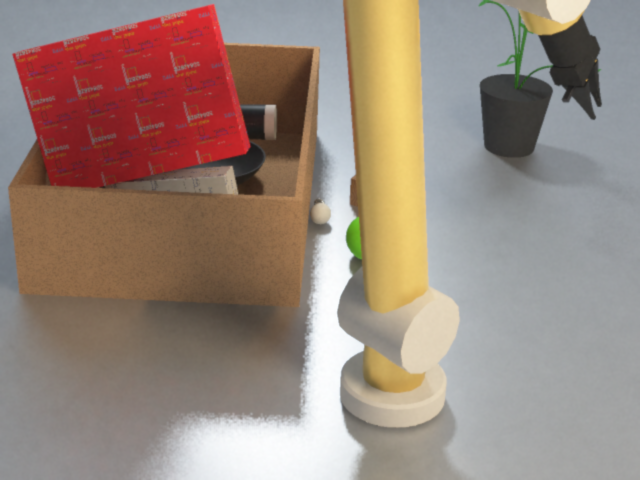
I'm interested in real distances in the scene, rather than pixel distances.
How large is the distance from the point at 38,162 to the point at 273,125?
1.209 feet

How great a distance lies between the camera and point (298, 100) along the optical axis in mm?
2194

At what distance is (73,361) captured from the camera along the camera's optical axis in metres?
1.580

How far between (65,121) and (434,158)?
27.92 inches

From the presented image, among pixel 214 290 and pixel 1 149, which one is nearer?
pixel 214 290

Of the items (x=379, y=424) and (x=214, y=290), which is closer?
(x=379, y=424)

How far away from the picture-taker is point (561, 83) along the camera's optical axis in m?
1.539

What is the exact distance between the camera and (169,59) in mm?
1710

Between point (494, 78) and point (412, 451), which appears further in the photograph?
point (494, 78)

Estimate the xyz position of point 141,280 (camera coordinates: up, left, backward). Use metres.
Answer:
(-0.057, 0.252, -1.701)

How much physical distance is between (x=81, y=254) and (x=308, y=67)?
659mm

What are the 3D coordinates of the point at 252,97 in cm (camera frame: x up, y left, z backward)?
(25.9, 12.3, -219.4)

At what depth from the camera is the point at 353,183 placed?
1971mm

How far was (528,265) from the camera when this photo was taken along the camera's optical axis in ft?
6.020

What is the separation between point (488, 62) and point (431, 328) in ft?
4.177

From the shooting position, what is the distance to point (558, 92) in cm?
245.1

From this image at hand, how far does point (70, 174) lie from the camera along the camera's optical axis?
1.759 m

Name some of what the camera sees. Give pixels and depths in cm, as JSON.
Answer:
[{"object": "bulb", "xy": [320, 212], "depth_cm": 190.8}]
